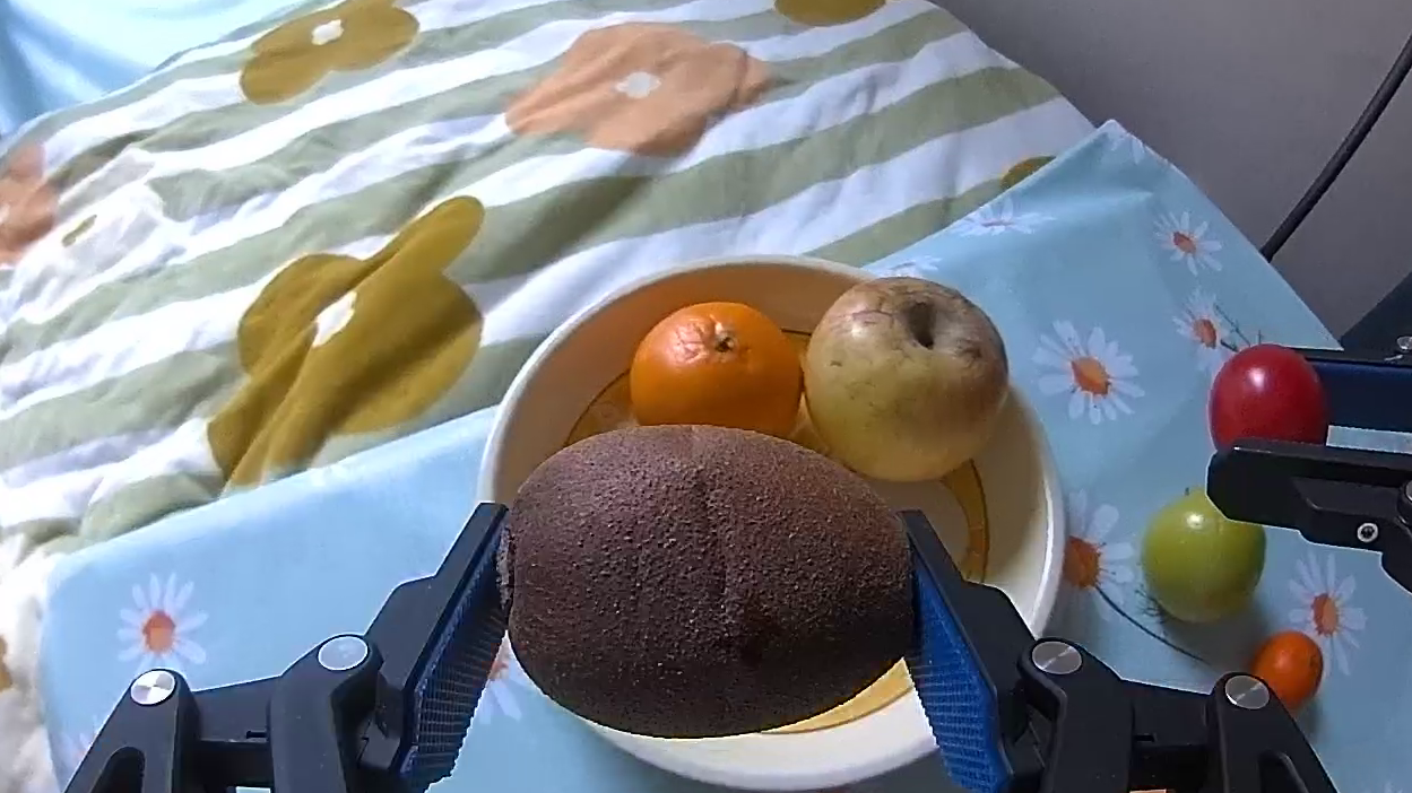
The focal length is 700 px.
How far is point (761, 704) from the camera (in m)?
0.083
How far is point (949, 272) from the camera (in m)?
0.329
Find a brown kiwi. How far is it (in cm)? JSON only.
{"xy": [692, 578], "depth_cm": 8.4}
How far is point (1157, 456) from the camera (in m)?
0.265
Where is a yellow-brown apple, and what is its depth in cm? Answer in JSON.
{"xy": [906, 369], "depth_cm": 20.6}
